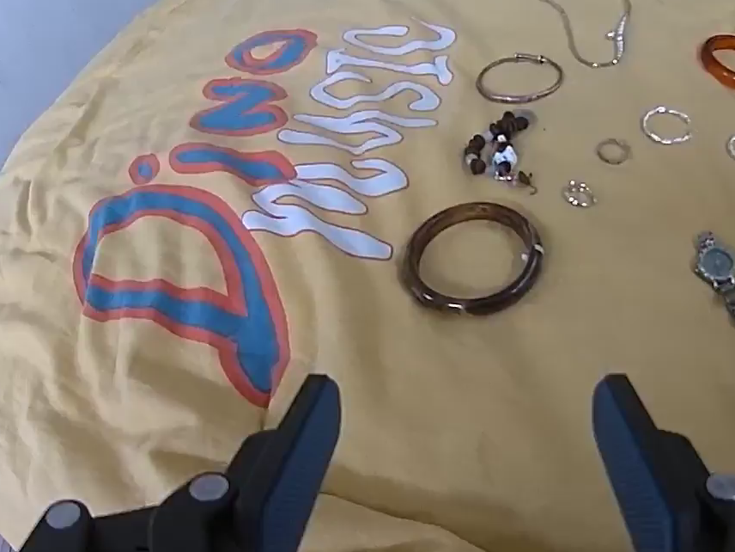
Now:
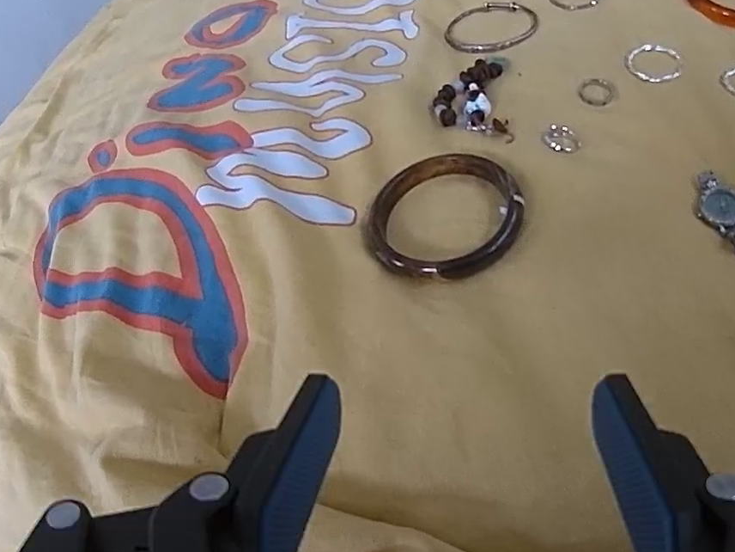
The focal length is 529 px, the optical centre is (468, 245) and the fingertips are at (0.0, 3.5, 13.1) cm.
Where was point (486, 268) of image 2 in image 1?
[508, 308]
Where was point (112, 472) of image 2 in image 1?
[163, 468]
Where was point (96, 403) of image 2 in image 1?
[143, 404]
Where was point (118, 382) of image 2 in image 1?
[166, 386]
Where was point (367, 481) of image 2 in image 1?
[398, 485]
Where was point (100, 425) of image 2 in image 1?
[145, 424]
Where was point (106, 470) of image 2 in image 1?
[157, 466]
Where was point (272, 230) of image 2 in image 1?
[316, 259]
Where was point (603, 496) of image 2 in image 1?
[604, 502]
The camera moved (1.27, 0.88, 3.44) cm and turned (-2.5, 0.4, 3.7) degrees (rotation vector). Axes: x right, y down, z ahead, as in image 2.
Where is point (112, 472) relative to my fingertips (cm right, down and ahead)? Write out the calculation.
Same point in image 1: (163, 468)
Lens distortion: too large to triangulate
Estimated depth ~ 17.3 cm
Right of the camera ~ -15.3 cm
Down from the camera ~ 9.7 cm
From the fingertips = (right, down, depth) - fingertips = (-15.3, 9.7, 17.3) - (0.0, 3.5, 13.1) = (-15.3, 6.2, 4.2) cm
Between the fingers? no
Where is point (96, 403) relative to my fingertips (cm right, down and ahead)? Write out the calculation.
Same point in image 1: (143, 404)
Lens distortion: too large to triangulate
Estimated depth ~ 20.6 cm
Right of the camera ~ -18.4 cm
Down from the camera ~ 7.8 cm
From the fingertips = (right, down, depth) - fingertips = (-18.4, 7.8, 20.6) - (0.0, 3.5, 13.1) = (-18.4, 4.3, 7.5) cm
Between the fingers? no
